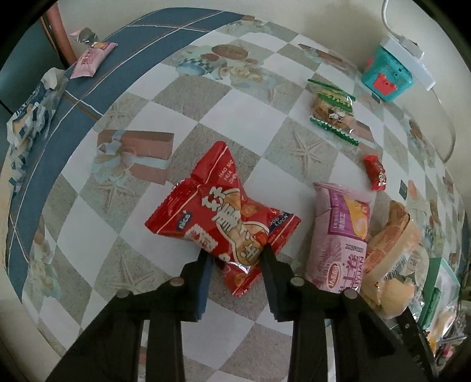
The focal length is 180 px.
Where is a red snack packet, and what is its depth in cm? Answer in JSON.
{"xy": [210, 210], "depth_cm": 9.7}
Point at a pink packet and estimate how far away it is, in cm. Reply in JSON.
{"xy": [334, 268], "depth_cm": 10.2}
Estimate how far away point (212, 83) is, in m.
0.168
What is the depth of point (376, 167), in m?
0.151
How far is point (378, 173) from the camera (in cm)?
14.8
